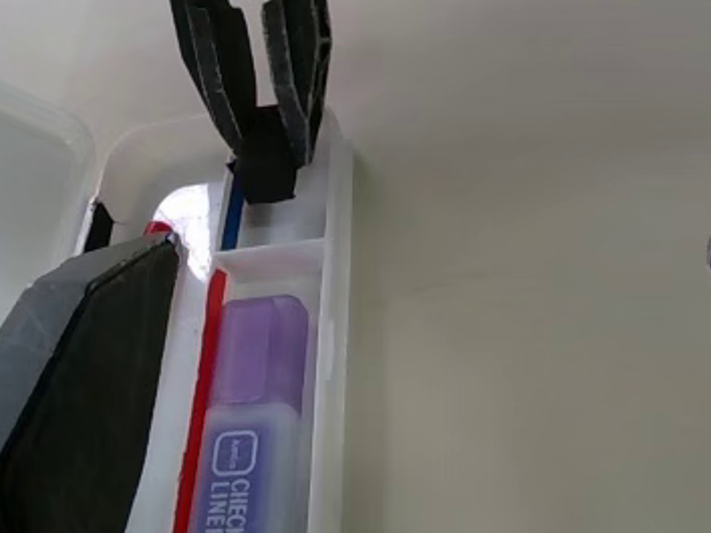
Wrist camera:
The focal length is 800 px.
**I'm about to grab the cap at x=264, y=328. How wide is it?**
The physical width of the cap at x=264, y=328 comes out to 0.025 m.

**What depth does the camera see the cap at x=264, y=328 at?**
The distance between the camera and the cap at x=264, y=328 comes out to 0.226 m.

